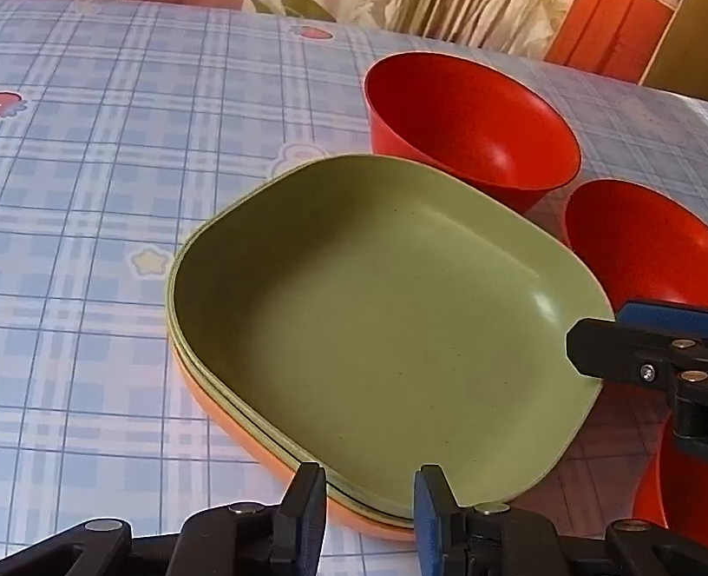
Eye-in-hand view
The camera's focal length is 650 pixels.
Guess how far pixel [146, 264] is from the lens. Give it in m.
Estimated at 0.246 meters.

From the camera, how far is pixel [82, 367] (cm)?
Roughly 20.9 centimeters from the viewpoint.

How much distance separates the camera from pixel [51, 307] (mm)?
221 millimeters, roughly.

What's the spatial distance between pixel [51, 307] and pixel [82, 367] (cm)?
That's roughly 2.9 centimeters.

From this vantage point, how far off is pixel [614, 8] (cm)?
The camera is 49.8 centimeters from pixel [614, 8].

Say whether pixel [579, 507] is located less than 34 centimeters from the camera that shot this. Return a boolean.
true

